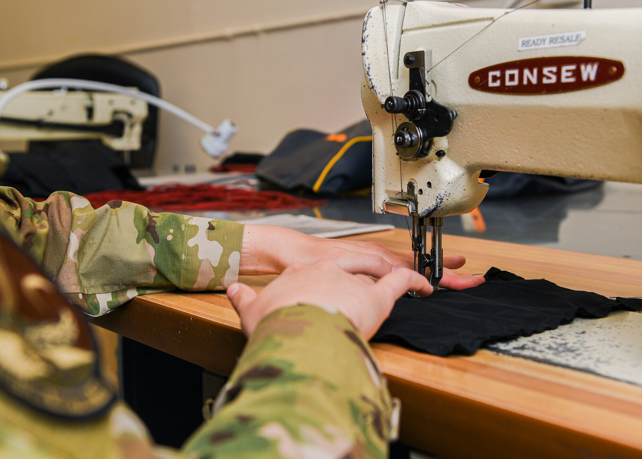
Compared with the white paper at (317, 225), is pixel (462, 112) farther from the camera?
no
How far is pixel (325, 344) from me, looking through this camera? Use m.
0.662 m
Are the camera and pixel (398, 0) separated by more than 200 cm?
no
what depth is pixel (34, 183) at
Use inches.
65.4 in
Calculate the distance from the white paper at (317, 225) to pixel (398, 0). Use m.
0.417 m
